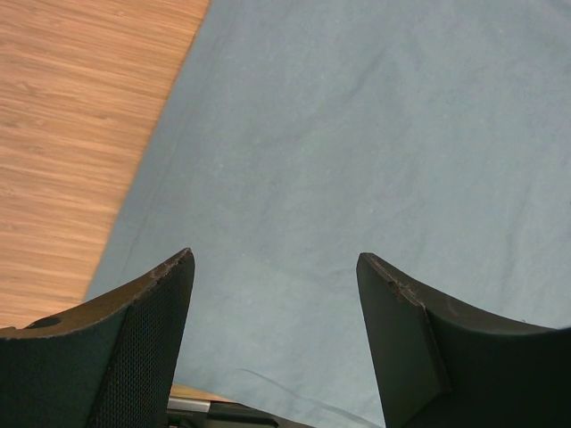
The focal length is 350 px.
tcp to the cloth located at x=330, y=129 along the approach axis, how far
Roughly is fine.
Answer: approximately 19 cm
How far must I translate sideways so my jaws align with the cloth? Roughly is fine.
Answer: right by 5 cm
